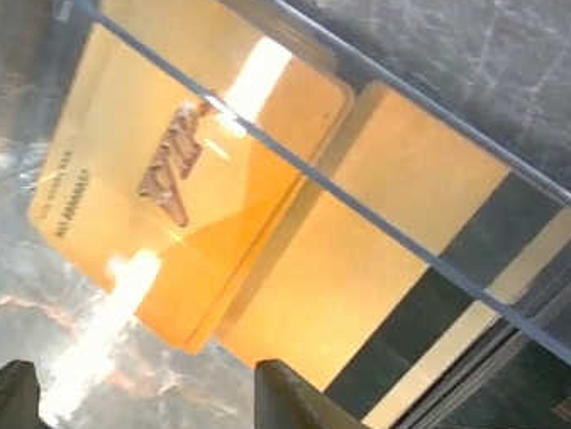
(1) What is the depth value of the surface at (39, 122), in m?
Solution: about 0.217 m
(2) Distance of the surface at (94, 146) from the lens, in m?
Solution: about 0.209 m
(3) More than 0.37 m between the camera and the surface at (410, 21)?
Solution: nope
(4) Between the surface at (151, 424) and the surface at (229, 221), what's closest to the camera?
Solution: the surface at (229, 221)
